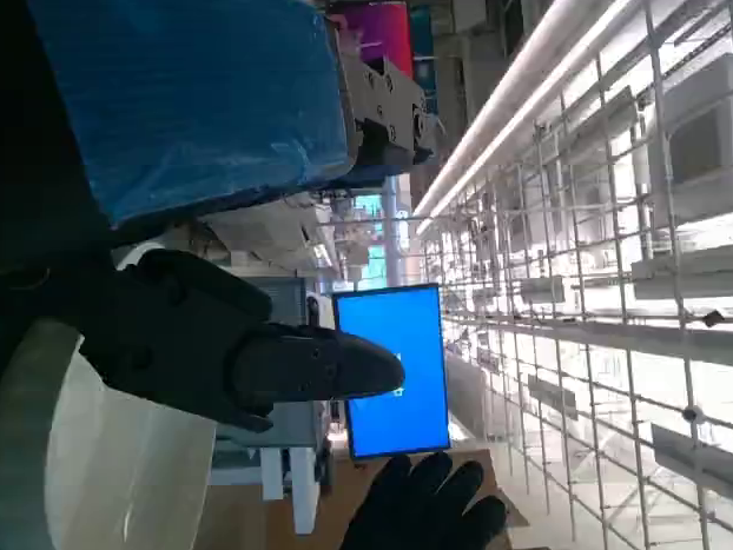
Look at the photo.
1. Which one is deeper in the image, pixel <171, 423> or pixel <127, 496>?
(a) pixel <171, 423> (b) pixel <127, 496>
(a) pixel <171, 423>
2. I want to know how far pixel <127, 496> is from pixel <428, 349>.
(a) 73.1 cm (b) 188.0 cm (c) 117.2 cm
(c) 117.2 cm
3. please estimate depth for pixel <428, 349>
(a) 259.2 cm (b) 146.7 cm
(b) 146.7 cm
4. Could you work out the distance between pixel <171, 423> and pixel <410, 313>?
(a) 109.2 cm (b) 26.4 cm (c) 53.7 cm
(a) 109.2 cm
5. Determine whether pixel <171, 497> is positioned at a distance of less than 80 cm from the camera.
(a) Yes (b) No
(a) Yes
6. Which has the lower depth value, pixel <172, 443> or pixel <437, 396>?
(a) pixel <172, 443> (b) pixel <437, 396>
(a) pixel <172, 443>
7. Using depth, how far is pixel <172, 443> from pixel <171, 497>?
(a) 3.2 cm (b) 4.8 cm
(b) 4.8 cm
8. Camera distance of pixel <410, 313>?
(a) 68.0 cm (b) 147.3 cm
(b) 147.3 cm
